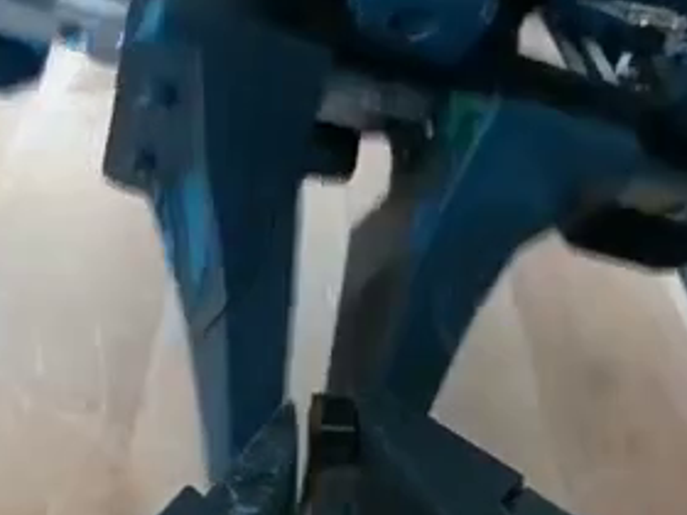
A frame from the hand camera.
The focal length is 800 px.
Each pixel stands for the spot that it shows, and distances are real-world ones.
- pixel x=629, y=123–pixel x=410, y=99 distance: 3.6cm
- pixel x=648, y=489 camera distance: 17.2cm
- Euclidean pixel x=79, y=109–pixel x=617, y=302: 16.9cm
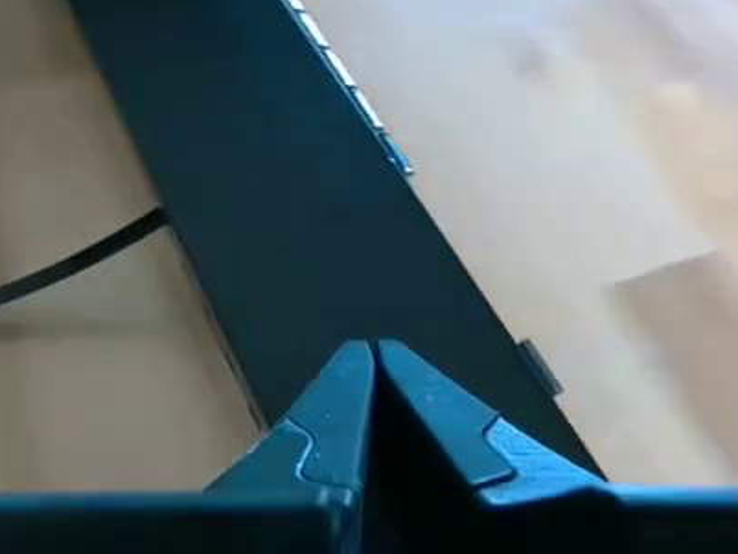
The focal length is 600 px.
- pixel x=357, y=247–pixel x=81, y=129 distance: 11.0cm
- pixel x=332, y=260 camera distance: 15.2cm
- Euclidean pixel x=396, y=302–pixel x=332, y=260: 2.0cm
